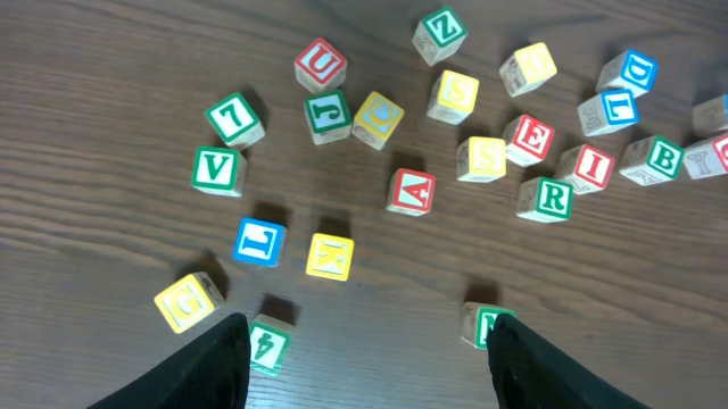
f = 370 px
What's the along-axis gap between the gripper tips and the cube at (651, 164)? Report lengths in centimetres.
~22.0 centimetres
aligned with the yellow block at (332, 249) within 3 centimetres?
no
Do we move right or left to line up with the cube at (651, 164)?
right
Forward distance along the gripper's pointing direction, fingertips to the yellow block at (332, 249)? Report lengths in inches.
~6.1 inches
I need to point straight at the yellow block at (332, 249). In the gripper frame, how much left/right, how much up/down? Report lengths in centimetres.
left: 2.4 centimetres, down: 7.4 centimetres
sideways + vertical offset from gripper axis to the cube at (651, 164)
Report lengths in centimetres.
right: 23.9 centimetres, down: 3.2 centimetres
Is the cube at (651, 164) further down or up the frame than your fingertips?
up
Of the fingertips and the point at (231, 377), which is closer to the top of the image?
the fingertips
